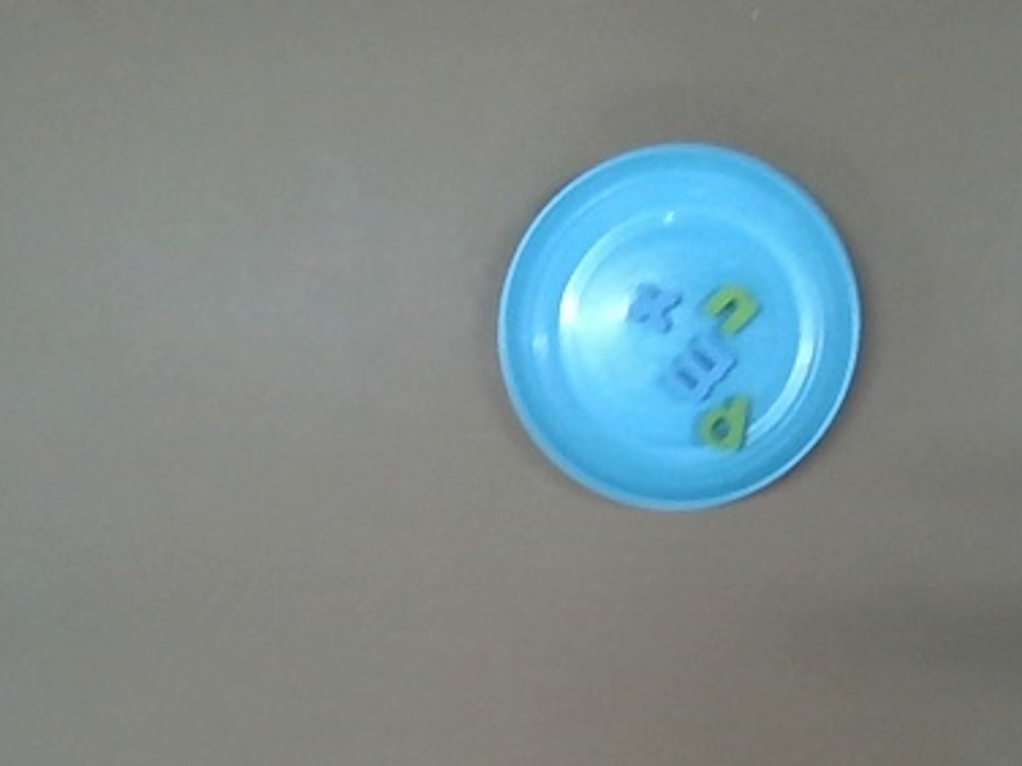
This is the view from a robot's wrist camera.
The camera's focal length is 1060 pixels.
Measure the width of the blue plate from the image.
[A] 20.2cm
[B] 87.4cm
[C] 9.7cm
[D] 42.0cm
A
